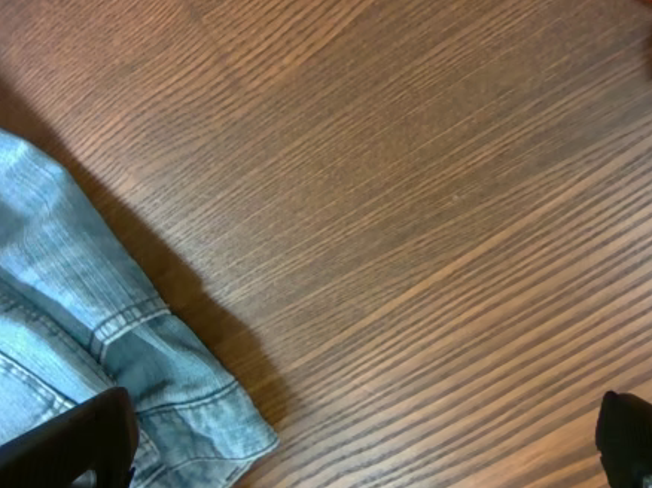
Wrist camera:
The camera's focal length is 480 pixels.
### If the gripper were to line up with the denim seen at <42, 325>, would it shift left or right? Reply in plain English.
The denim seen at <42, 325> lies to the gripper's left.

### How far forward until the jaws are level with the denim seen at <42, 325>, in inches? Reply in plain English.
Looking down the gripper's axis, the fingertips are behind the denim seen at <42, 325> by 5 in.

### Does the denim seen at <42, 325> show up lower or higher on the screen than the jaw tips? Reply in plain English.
In the frame, the denim seen at <42, 325> appears higher than the jaw tips.

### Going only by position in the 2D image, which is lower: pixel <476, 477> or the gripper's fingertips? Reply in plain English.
In the 2D image, pixel <476, 477> appears lower than the gripper's fingertips.

